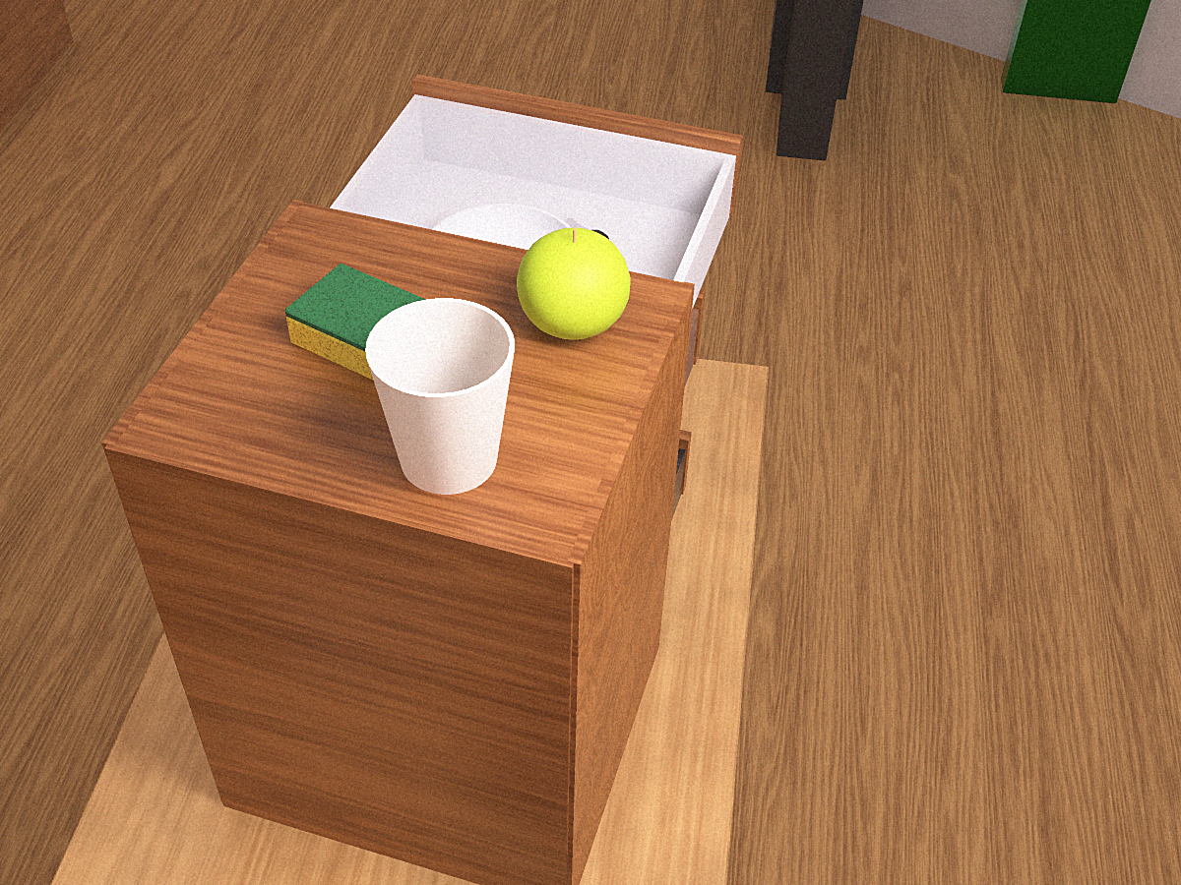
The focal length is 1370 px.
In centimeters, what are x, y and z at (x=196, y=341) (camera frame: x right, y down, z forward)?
(-27.8, -7.1, 96.5)

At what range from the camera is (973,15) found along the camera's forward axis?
359.5 centimetres

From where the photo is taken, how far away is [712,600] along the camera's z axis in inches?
54.82

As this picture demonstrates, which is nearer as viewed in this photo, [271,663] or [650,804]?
[271,663]

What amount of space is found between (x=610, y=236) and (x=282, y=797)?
561mm

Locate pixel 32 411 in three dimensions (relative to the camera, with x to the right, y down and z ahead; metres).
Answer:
(-1.070, -0.059, 2.628)

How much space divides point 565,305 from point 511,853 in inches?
18.45

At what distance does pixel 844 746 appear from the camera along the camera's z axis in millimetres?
2149

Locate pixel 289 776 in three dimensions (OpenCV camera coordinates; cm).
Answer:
(-25.0, 27.8, 113.8)

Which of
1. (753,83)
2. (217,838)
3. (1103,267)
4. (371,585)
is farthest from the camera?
(753,83)

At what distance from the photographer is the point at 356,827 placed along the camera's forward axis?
1.17 meters

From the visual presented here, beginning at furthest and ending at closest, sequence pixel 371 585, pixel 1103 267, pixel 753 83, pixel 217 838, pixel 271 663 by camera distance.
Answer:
pixel 753 83
pixel 1103 267
pixel 217 838
pixel 271 663
pixel 371 585

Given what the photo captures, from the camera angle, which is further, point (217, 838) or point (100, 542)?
point (100, 542)

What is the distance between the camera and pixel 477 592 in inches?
34.51

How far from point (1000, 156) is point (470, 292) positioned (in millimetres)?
2605

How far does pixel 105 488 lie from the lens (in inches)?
98.19

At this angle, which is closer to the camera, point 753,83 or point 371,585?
point 371,585

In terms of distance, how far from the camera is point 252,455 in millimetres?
889

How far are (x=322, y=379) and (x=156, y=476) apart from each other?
0.13 metres

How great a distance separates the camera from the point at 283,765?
3.700 ft

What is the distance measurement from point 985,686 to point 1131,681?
243mm

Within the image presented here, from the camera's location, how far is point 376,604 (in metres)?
0.92

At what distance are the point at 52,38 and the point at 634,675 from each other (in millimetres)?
2932
